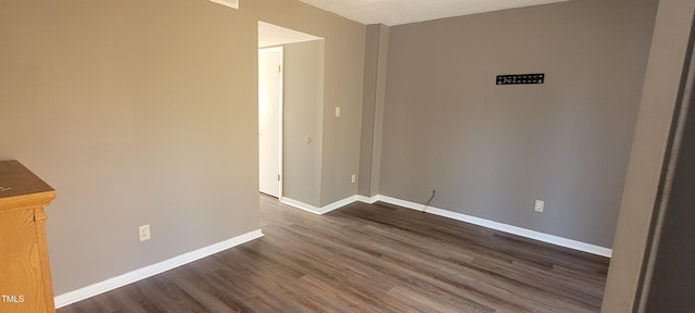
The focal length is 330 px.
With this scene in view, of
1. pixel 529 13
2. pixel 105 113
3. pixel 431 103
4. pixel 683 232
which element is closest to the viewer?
pixel 683 232

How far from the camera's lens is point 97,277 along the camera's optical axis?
213cm

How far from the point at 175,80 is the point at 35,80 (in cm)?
73

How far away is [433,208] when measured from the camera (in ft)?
12.9

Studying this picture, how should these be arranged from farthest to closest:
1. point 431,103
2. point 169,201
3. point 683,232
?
point 431,103, point 169,201, point 683,232

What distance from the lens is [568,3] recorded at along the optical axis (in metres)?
2.87

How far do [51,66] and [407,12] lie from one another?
9.58 feet

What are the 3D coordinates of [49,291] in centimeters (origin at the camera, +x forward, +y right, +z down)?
(118, -108, 49)

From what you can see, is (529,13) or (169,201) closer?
(169,201)

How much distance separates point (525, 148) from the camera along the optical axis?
3.23 metres

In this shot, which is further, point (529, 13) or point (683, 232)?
point (529, 13)

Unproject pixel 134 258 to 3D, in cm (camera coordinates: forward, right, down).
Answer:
(229, -150, 71)

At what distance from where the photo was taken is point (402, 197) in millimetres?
4184

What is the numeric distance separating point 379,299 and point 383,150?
7.55 ft

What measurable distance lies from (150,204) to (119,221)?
0.67 ft

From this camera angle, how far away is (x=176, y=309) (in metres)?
2.02

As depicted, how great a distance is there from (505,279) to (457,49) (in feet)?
7.61

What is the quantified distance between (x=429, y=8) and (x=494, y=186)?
1947 mm

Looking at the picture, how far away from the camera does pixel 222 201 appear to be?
2775 mm

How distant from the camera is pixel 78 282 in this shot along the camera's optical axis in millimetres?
2051

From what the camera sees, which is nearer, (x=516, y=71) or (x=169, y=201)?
(x=169, y=201)

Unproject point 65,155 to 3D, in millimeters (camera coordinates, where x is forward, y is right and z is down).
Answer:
(1906, -1647, -3)

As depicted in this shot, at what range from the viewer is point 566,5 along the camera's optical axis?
288 cm
